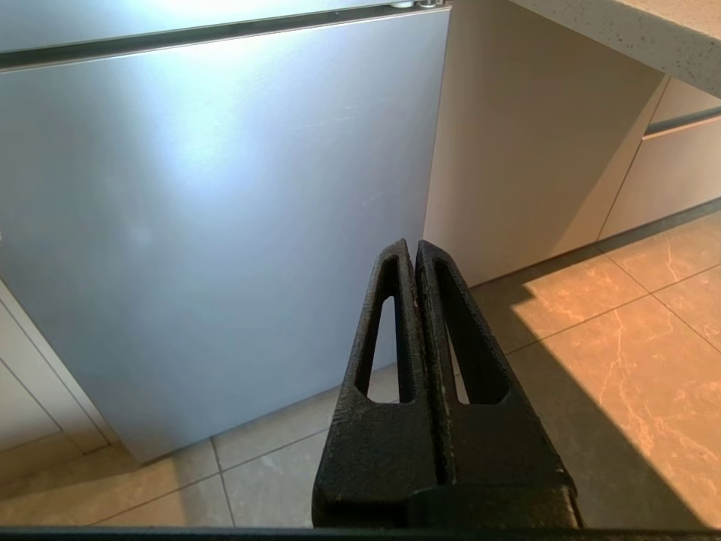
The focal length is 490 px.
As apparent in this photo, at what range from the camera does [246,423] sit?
3.345ft

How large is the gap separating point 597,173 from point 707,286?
516 millimetres

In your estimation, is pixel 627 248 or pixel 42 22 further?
pixel 627 248

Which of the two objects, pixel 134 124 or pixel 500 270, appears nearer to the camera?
pixel 134 124

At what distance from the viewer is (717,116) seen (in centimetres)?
111.7

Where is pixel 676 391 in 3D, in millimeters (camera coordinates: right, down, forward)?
(705, 269, 1051)

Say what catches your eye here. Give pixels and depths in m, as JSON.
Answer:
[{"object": "tiled floor", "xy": [679, 337], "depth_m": 1.152}]

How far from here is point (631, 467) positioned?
93.7cm

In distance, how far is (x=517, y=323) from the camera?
3.914 ft

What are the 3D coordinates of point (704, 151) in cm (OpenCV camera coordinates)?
(87.3, -30.2, 119.4)

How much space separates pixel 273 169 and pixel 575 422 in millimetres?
814

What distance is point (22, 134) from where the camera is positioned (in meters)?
0.504

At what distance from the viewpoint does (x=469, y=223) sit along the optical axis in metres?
0.993

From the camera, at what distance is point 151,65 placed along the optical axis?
512 millimetres

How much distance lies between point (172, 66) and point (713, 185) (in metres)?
1.447

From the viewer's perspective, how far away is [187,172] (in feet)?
1.983

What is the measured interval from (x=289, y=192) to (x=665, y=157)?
96.1cm

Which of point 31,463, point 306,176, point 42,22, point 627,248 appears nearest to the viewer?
point 42,22
